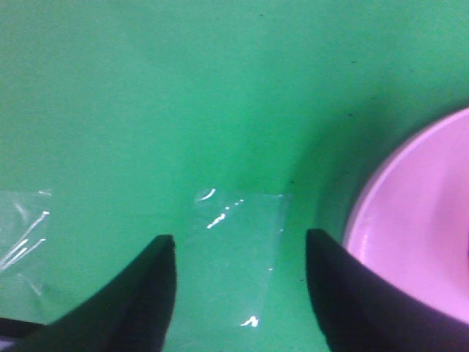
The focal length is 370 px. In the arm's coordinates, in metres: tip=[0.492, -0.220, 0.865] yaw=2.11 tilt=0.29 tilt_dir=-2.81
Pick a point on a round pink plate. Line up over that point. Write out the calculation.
Round pink plate: pixel (418, 219)
Where the gripper would land: (220, 202)
Error right in the image ≈ 0.117 m
Error up in the image ≈ -0.009 m
Image right, in the arm's axes = (cos(yaw), sin(yaw)) = (cos(2.11), sin(2.11)) = (-0.513, 0.858)
Image up, in the arm's axes = (-sin(yaw), cos(yaw)) = (-0.858, -0.513)
Move = error right · image right + error up · image up = 0.117 · (-0.513, 0.858) + (-0.009) · (-0.858, -0.513) = (-0.052, 0.105) m
New position = tip + move = (0.492, -0.220) + (-0.052, 0.105) = (0.440, -0.115) m
Length of the move = √((-0.052)² + 0.105²) = 0.117 m
Lined up to begin with (within 0.02 m)? 0.117 ≥ 0.02, so no
